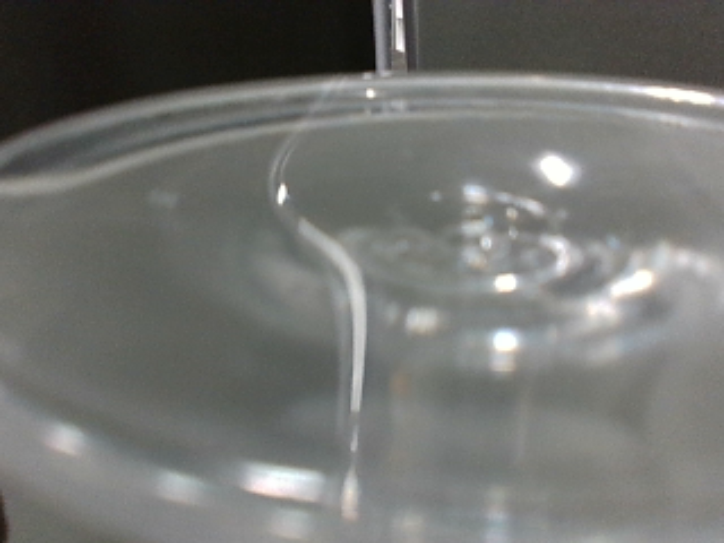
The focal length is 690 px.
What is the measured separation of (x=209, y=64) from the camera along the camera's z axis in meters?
0.645

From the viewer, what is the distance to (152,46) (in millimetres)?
622

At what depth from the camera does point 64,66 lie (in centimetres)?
61.2

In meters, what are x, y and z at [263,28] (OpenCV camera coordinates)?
(-0.103, -0.227, 0.652)

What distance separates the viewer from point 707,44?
0.345m

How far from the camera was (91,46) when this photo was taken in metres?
0.611

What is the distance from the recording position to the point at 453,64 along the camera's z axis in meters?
0.570

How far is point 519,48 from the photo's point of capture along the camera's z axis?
48.5 cm

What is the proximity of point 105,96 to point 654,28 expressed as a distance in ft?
1.536

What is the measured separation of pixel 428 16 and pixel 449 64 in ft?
0.145

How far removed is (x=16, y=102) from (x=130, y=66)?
0.105 metres

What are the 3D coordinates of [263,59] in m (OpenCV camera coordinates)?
(-0.105, -0.200, 0.662)

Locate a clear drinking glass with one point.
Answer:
[363,295]

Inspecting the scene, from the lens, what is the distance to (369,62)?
70.1 centimetres
